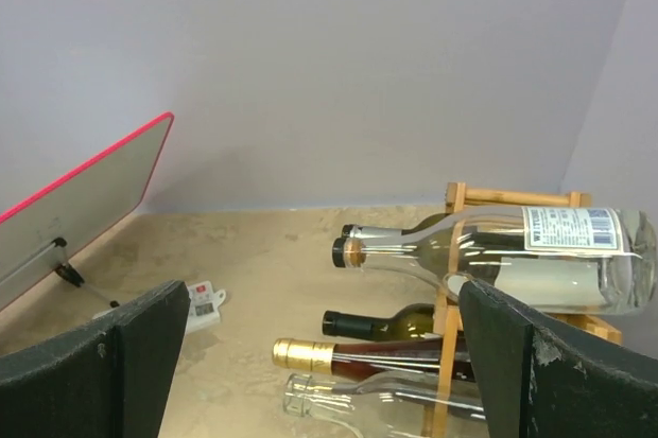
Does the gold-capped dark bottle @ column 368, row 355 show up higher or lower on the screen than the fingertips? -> Lower.
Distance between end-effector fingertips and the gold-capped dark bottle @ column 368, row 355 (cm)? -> 28.7 centimeters.
